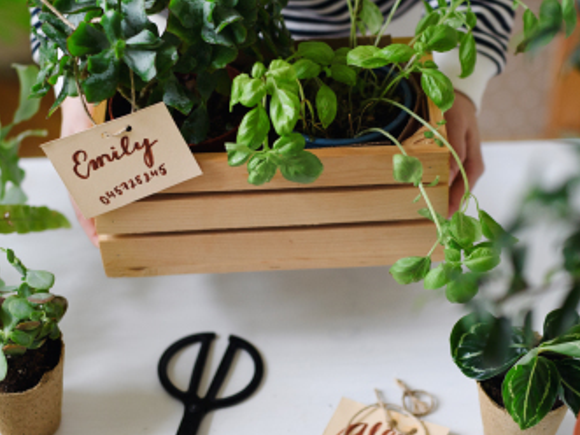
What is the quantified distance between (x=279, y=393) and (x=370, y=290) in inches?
8.4

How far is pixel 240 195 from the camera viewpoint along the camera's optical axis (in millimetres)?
872

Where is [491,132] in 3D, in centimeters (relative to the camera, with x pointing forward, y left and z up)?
(279, -73, 31)

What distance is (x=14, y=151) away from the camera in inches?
41.7

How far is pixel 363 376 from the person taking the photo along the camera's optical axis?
3.09 feet

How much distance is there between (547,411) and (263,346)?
1.22 feet

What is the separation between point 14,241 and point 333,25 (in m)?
0.64

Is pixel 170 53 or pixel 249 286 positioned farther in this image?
pixel 249 286

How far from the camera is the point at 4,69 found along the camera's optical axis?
9.76ft

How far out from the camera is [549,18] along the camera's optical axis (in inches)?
20.2

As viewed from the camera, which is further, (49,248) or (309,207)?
(49,248)

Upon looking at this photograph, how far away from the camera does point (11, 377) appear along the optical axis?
0.83 metres

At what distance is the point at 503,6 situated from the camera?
3.78ft

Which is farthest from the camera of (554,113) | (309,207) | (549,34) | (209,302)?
(554,113)

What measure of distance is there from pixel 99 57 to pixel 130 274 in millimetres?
283

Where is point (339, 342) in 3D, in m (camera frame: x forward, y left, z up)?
(0.99, -0.06, -0.16)

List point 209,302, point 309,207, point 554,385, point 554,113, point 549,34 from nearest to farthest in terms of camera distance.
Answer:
point 549,34, point 554,385, point 309,207, point 209,302, point 554,113

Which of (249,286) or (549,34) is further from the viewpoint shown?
(249,286)

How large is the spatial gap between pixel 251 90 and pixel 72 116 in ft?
1.22

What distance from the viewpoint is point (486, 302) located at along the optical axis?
1.66ft

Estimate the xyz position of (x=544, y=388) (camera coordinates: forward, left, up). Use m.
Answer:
(0.74, -0.25, -0.17)

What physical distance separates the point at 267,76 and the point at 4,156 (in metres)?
0.46

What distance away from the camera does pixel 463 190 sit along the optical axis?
3.15 ft
